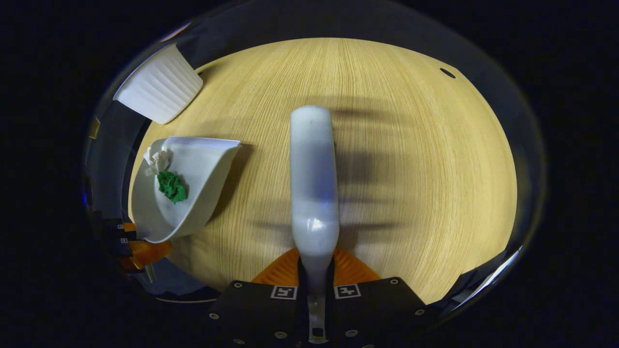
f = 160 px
Checking the small broom @ (313,183) against the spot at (434,120), the farther from the camera turns out to be the spot at (434,120).
The direct distance between the small broom @ (313,183) and the spot at (434,120) works out to 8.8 inches.
By my estimate, the spot at (344,189) is 6.7 inches from the camera.
The distance between the camera and the spot at (414,146) comes out to 6.5 inches.
